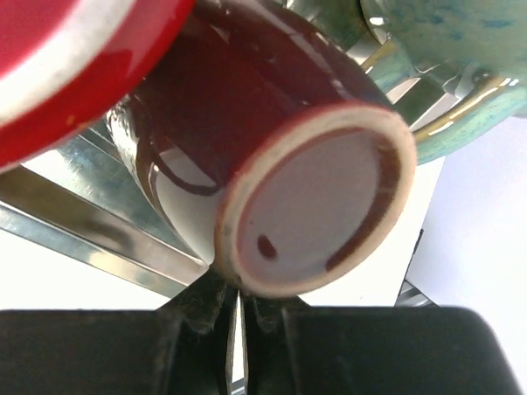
Prompt: A robot must reject the incorrect claim about distance to the camera. Which does it reject: the base-up red mug located at column 258, row 137 is nearer or the teal mug located at column 466, row 45 is nearer?
Response: the teal mug is nearer

Prompt: With pixel x increasing to the right, is the image centre's x minus the teal mug located at column 466, row 45's x-coordinate positive or negative?
Response: negative

Prompt: If a printer prints this photo starting from its top edge, which of the teal mug located at column 466, row 45 or the base-up red mug located at column 258, row 137 gets printed first?
Response: the teal mug

Prompt: If you packed items into a bag while scanning the picture left to right, would the base-up red mug located at column 258, row 137 go in after the teal mug located at column 466, row 45?
Response: no

Prompt: Suppose scene points in front of the lens get negative z values. Which object's z is the maximum of the two, the teal mug located at column 466, row 45 or the base-up red mug located at column 258, row 137?
Response: the base-up red mug

Prompt: Ranked by vertical place in the image, with rank 1 nearest the top edge, which of the base-up red mug located at column 258, row 137 or the teal mug located at column 466, row 45 has the higher-numbered rank?
Response: the base-up red mug

